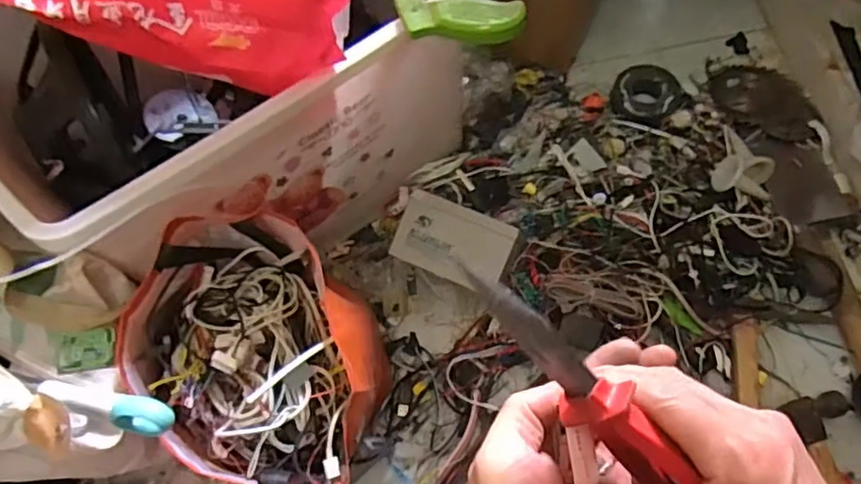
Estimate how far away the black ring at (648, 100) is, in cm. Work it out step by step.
Endpoints: (622, 118), (670, 71)
True size ≈ 9.9 cm
Apparent size = sqrt((670 - 622)^2 + (118 - 71)^2) = 67 px
Focal length ≈ 620 px
Distance = focal length * true size / apparent size = 620 * 9.9 / 67 = 91.6 cm
